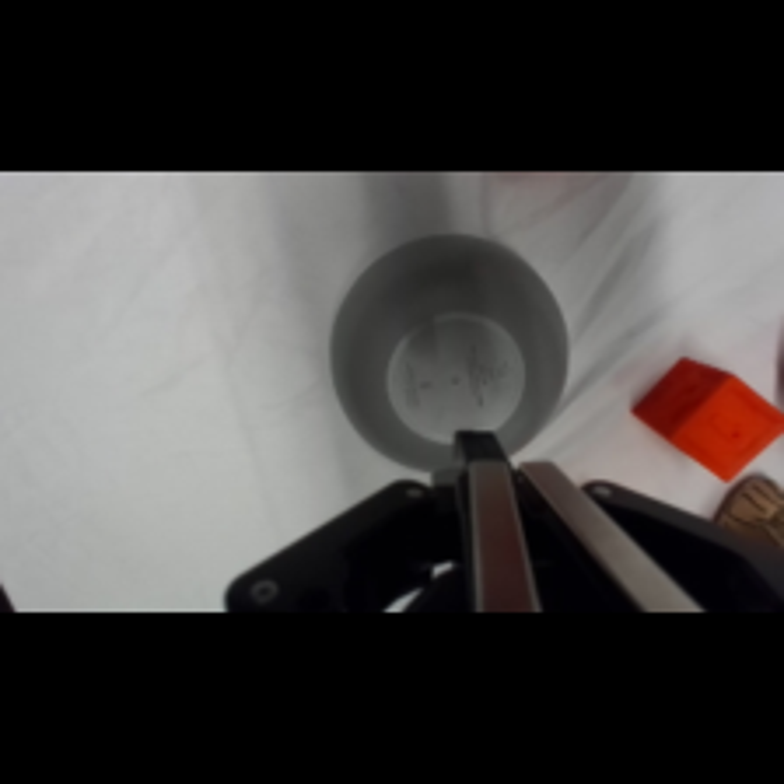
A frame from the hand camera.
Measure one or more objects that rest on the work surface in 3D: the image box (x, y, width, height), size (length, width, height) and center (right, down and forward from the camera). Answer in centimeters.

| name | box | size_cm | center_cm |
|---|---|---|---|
| gray metal cup | [332, 234, 235, 238] | [15.4, 14.7, 6.4] | [3.8, -2.7, 28.9] |

